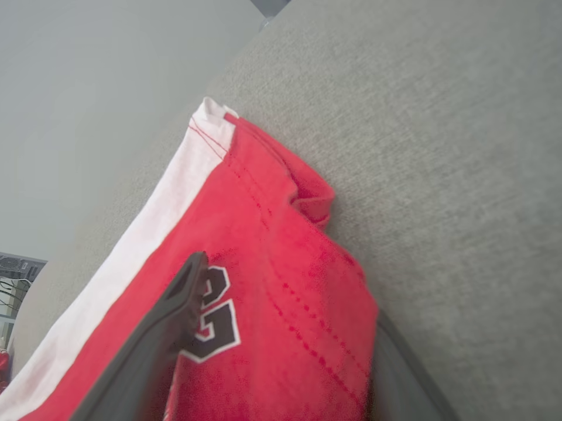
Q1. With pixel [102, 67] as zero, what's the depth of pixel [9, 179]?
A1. 14.3 cm.

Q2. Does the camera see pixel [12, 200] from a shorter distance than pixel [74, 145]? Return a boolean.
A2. False

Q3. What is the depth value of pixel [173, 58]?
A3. 46.6 cm.

